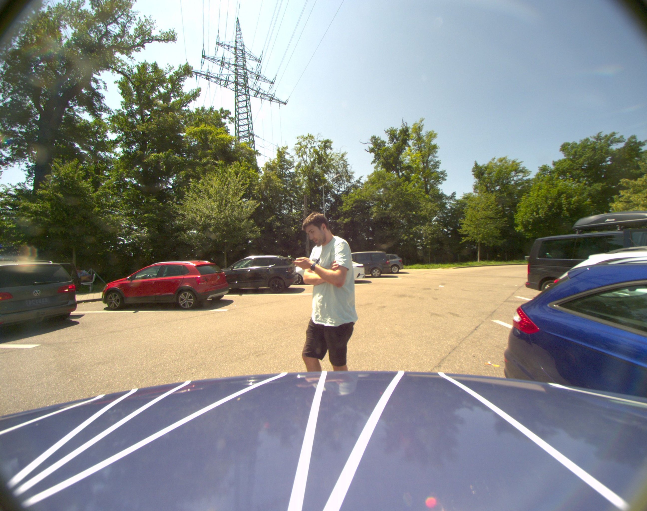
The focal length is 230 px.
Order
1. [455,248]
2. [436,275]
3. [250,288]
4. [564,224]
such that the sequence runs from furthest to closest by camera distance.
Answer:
[455,248], [564,224], [436,275], [250,288]

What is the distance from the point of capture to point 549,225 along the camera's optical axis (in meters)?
24.2

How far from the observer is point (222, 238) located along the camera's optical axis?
1657 centimetres

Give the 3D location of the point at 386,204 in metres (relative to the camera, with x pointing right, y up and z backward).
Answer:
(8.02, 6.92, -29.68)

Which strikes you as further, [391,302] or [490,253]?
[490,253]

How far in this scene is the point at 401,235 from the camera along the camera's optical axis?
26189 mm

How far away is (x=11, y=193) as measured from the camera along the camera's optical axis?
1817 cm

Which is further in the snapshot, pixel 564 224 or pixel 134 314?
pixel 564 224

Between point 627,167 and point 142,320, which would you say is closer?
point 142,320

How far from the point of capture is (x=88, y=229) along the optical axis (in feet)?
39.3

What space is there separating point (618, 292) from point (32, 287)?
971 cm

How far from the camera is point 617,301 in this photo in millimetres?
1361

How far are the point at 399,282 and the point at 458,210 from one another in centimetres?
2990

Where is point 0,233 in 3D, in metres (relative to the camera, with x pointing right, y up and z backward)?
(-21.76, 1.66, -15.25)

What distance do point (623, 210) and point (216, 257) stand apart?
31060 millimetres

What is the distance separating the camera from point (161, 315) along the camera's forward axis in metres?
6.87

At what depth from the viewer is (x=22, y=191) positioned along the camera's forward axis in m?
18.0

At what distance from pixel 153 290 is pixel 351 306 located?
293 inches

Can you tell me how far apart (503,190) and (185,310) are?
1840 inches

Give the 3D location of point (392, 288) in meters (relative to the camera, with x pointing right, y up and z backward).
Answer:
(3.18, -1.43, -10.76)

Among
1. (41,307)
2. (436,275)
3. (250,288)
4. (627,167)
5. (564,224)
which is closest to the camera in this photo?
(41,307)

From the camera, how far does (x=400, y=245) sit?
93.9 ft

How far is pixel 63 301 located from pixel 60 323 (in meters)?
0.81
